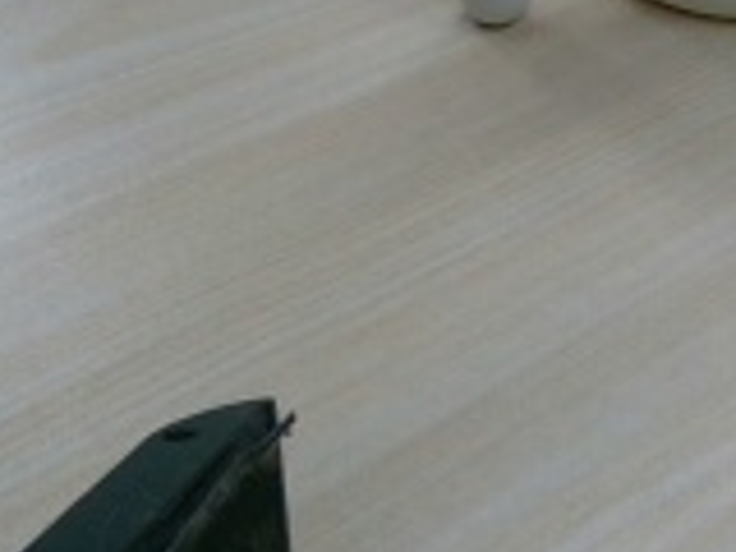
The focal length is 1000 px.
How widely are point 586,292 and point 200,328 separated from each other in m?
0.066

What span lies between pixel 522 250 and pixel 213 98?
0.256 ft

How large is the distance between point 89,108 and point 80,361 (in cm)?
6.9

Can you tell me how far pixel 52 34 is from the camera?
0.806 ft

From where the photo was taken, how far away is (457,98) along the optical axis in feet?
0.715

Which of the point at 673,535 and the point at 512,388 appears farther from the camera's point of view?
the point at 512,388

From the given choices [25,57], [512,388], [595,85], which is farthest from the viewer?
[25,57]

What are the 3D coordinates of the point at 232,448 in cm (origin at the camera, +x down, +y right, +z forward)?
(1.5, -1.1, 9.0)

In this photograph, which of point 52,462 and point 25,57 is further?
point 25,57

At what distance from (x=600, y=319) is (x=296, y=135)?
0.077 meters

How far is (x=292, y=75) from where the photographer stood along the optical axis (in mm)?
228

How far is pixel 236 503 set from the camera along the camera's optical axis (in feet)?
0.287

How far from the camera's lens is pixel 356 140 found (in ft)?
0.691

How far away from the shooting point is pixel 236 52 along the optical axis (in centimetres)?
23.5

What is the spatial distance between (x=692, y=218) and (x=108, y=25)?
13.9 centimetres

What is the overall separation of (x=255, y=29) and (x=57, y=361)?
0.099 metres

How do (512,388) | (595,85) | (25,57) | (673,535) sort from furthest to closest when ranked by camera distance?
(25,57), (595,85), (512,388), (673,535)

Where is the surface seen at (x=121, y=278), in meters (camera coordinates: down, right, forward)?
(0.001, -0.041, 0.188)

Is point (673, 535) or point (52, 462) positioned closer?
point (673, 535)

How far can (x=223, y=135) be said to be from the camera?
0.215 meters

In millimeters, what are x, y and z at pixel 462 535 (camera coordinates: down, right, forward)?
(38, 14, 143)

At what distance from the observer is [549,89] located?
0.217 m

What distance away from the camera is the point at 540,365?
164 mm
